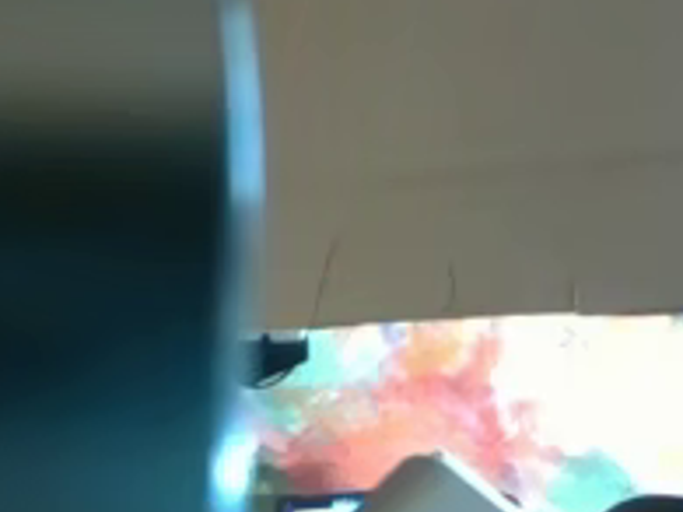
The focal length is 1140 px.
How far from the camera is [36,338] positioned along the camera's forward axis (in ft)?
0.152

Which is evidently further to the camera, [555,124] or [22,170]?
[555,124]

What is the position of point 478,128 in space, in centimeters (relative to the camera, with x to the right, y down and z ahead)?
(9.9, -9.9, 92.1)

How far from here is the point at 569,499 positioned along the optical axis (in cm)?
235.6

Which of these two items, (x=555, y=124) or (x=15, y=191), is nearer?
(x=15, y=191)

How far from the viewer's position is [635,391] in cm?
240.4

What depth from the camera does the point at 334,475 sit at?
2.352 metres

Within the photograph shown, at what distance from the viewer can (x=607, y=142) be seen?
3.068 feet

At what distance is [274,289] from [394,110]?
176 millimetres

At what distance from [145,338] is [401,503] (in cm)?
10.1

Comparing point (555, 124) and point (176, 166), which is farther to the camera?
point (555, 124)

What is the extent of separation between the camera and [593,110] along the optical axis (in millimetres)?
926

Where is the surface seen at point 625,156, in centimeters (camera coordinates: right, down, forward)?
(20.6, -7.8, 94.1)

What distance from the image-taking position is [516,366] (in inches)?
89.86

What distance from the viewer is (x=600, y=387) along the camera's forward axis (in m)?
2.345

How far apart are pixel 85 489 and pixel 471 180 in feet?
2.936

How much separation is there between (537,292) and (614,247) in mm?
67

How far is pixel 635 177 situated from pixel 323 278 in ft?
0.809

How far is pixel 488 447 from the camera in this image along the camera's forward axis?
2335mm

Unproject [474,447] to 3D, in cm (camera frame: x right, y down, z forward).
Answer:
(23.5, 36.1, 233.4)
